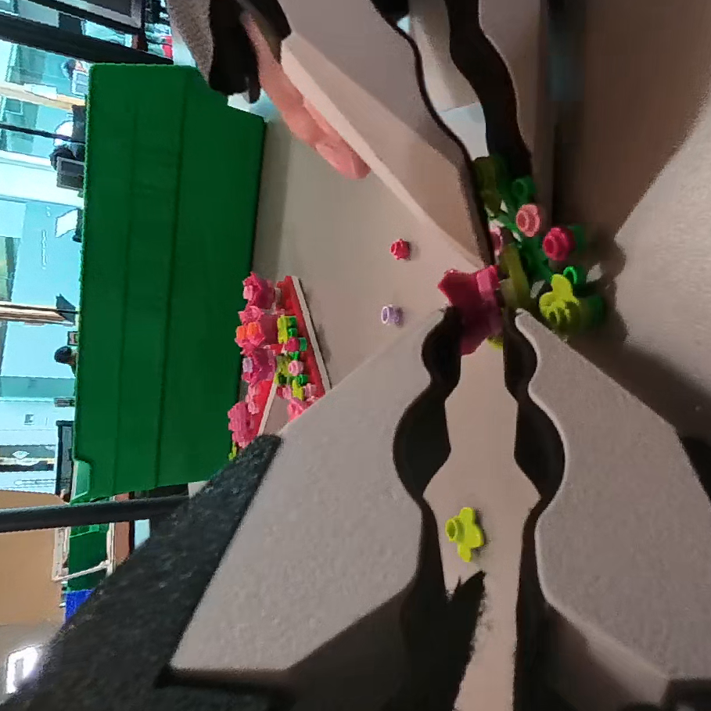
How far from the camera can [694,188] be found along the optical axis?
0.11m

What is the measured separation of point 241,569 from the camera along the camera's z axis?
3.03 inches

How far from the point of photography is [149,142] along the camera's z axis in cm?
42.8

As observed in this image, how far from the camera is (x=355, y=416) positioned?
10.1cm

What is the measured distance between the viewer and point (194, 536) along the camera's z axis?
8.3 centimetres

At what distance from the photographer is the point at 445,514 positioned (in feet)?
0.64

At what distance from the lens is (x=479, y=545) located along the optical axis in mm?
172

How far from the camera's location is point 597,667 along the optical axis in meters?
0.06

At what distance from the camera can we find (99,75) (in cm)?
40.8
